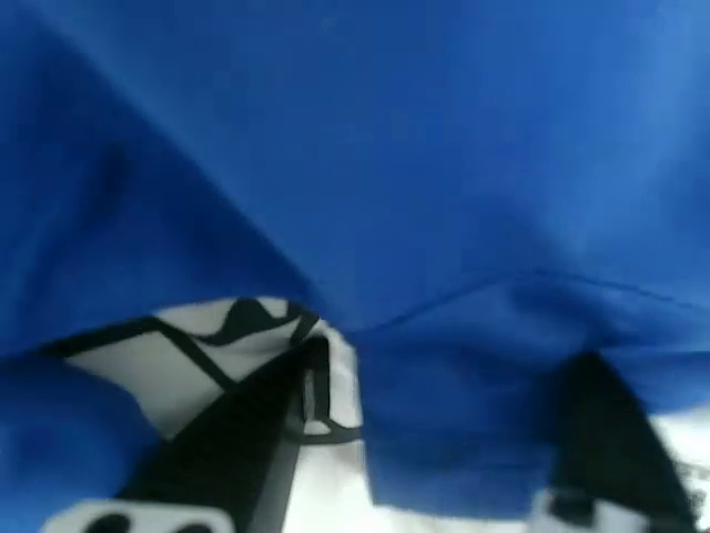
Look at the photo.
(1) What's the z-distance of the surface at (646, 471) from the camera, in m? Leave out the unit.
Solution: 0.086
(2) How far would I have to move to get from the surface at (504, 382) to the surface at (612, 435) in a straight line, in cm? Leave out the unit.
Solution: 3.4
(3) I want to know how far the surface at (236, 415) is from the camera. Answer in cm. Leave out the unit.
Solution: 10.0
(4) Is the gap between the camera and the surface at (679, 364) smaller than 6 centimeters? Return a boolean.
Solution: False
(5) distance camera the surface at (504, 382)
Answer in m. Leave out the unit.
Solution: 0.126
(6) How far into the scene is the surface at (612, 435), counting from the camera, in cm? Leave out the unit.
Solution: 9.4
